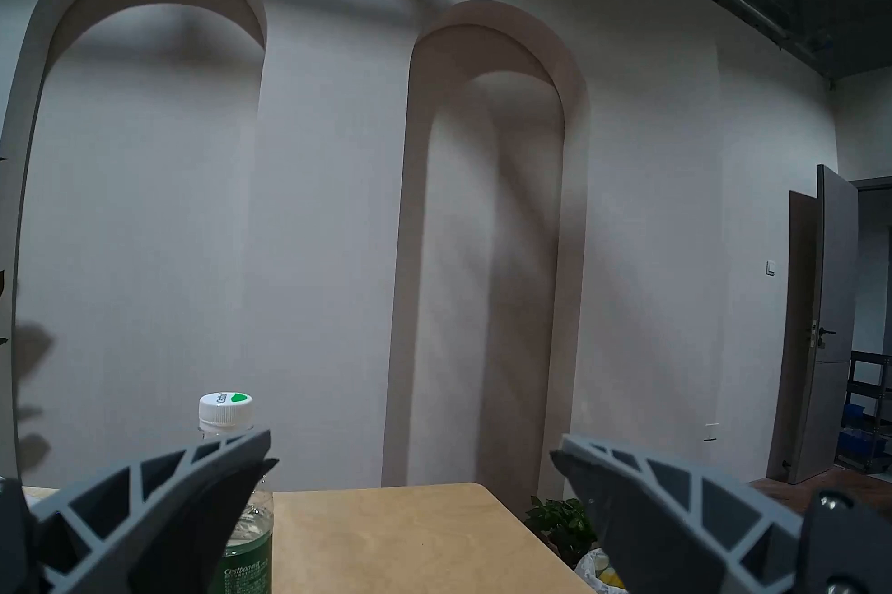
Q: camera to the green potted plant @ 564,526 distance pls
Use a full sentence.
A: The green potted plant @ 564,526 is at a depth of 158.3cm.
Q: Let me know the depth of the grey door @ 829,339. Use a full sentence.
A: The camera is separated from the grey door @ 829,339 by 249.1cm.
